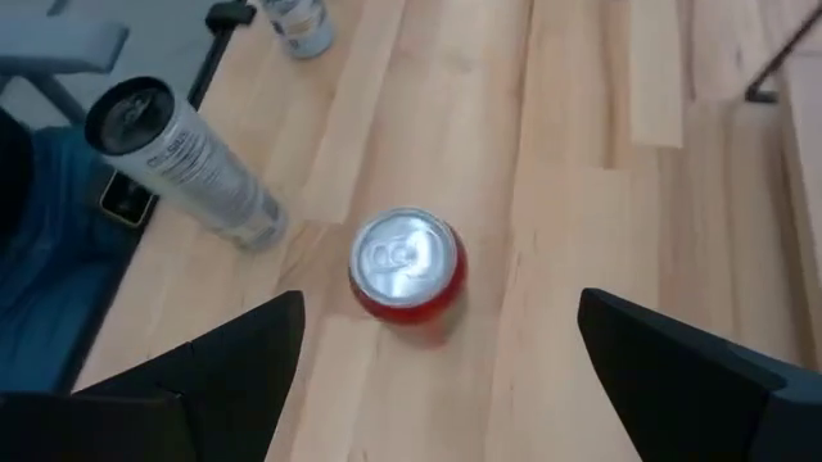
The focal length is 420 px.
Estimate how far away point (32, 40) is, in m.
0.49
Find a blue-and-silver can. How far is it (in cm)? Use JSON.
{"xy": [310, 37], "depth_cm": 42.9}
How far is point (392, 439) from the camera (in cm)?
29.2
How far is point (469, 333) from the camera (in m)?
0.31
